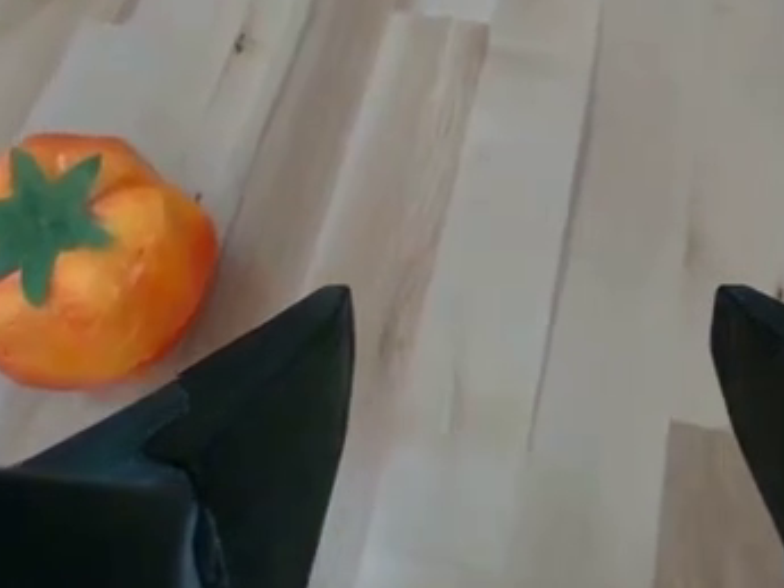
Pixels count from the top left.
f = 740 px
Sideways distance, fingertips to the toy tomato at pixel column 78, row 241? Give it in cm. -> Left by 11.9 cm.
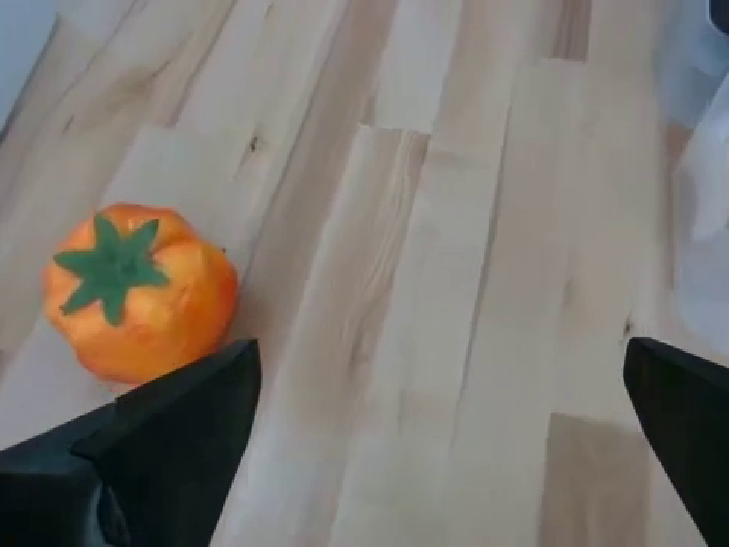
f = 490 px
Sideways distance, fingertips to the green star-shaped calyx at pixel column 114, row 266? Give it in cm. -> Left by 12.4 cm.
